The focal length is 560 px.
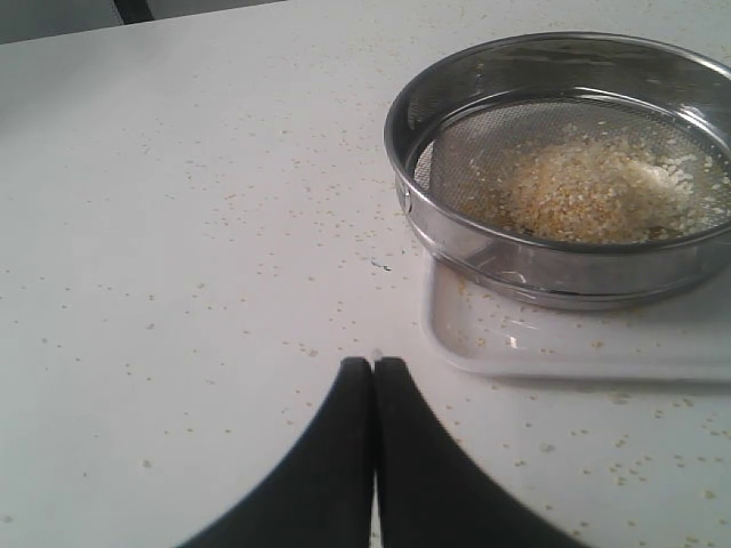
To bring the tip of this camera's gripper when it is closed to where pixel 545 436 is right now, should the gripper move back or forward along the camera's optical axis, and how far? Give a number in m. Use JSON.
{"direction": "forward", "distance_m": 0.122}

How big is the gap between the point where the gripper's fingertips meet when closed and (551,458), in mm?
148

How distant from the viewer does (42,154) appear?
487 millimetres

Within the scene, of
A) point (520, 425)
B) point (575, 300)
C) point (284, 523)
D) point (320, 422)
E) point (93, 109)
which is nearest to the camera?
point (284, 523)

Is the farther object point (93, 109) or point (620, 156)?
point (93, 109)

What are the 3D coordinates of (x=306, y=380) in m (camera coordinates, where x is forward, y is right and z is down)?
(0.279, -0.029, 0.065)

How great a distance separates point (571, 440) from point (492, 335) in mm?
60

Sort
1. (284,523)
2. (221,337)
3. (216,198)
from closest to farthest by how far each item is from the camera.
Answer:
(284,523), (221,337), (216,198)

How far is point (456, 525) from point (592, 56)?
0.37 metres

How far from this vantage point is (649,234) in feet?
0.95

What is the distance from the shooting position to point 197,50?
0.59m

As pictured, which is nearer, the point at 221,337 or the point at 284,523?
the point at 284,523

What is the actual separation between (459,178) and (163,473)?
228mm

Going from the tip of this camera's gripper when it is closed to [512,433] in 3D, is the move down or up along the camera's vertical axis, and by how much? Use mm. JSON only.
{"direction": "down", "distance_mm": 48}

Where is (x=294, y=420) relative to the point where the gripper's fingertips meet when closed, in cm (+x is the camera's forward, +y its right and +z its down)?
(14.4, -3.4, 4.9)

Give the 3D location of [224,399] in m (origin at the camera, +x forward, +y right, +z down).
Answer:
(0.278, -0.069, 0.074)

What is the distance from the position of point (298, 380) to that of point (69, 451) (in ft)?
0.37

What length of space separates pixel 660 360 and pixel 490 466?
0.307 ft

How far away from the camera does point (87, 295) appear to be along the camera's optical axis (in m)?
0.35

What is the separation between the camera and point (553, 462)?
233mm

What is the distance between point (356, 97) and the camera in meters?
0.47

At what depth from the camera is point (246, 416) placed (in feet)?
0.89

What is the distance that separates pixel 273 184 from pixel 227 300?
109mm

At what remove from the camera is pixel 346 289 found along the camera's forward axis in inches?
12.53

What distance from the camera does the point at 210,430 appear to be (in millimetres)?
267

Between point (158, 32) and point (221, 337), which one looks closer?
point (221, 337)

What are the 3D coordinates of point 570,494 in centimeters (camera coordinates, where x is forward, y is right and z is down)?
(22.3, 8.1, 9.7)
